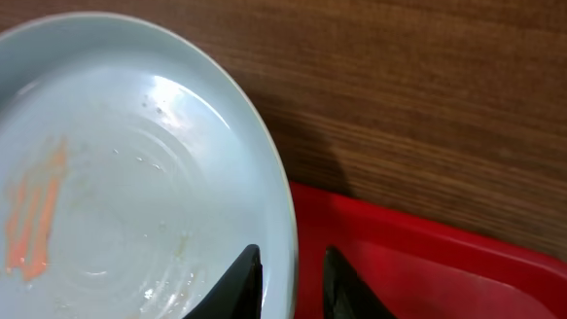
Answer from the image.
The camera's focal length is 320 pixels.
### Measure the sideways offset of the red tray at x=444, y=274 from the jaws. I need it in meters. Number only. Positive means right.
+0.062

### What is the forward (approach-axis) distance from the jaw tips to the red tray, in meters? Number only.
0.022

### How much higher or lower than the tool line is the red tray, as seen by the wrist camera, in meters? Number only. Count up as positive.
-0.029

